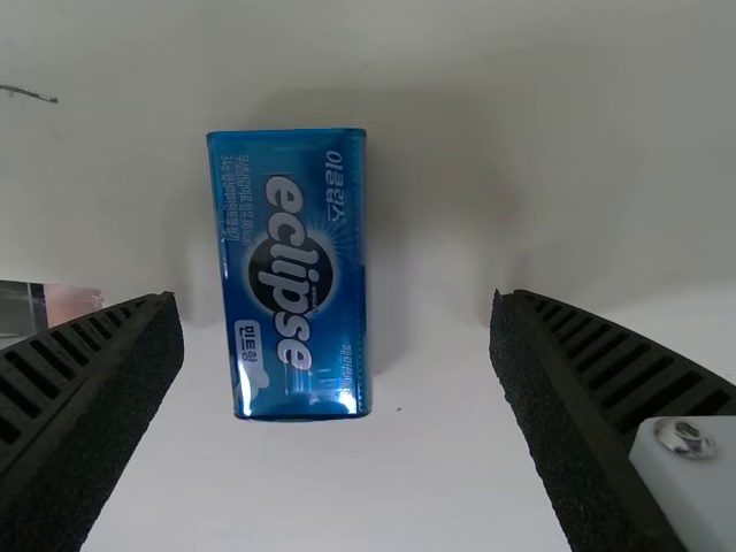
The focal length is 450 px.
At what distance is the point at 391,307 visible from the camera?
0.14 m

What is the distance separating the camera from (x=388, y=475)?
5.96 inches

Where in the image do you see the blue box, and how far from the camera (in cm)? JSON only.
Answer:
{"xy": [293, 276], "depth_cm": 11.3}

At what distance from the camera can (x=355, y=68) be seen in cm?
12.2

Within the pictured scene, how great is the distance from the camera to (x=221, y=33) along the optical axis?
0.392ft

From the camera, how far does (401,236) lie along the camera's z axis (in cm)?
13.3

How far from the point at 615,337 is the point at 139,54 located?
13.5 centimetres

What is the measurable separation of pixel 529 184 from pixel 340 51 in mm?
64

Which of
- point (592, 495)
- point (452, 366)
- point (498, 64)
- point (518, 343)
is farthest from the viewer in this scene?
point (452, 366)

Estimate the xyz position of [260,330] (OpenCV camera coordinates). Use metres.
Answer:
(-0.028, 0.014, 0.116)

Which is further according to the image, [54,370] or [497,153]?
[497,153]

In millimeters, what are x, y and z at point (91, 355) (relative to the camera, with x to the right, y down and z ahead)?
(-53, 15, 85)

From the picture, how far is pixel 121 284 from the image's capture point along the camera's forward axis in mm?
135

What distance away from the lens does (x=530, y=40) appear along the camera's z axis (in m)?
0.12

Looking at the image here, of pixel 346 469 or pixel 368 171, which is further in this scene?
pixel 346 469

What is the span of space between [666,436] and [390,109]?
0.326 ft

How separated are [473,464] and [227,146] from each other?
0.408ft

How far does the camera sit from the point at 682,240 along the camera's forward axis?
0.13m
